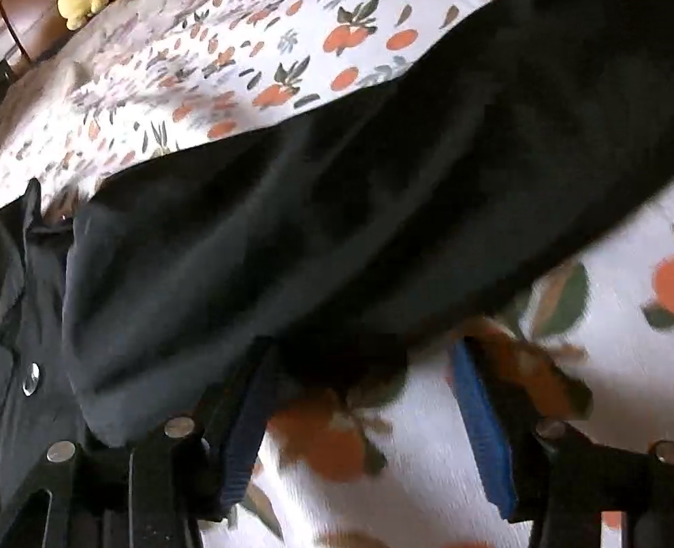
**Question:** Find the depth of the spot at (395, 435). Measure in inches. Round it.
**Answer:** Along the camera's viewing axis, the spot at (395, 435) is 5 inches out.

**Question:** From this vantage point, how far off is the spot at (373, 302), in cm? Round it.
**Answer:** Measured from the camera, the spot at (373, 302) is 13 centimetres away.

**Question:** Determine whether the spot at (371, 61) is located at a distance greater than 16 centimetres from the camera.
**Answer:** yes

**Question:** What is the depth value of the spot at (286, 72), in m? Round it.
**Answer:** From where the picture was taken, the spot at (286, 72) is about 0.29 metres away.

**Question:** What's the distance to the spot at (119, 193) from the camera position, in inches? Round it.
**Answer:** From the lens, the spot at (119, 193) is about 6 inches away.

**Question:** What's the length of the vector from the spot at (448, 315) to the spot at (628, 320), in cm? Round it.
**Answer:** Measured point to point, the spot at (448, 315) and the spot at (628, 320) are 5 centimetres apart.

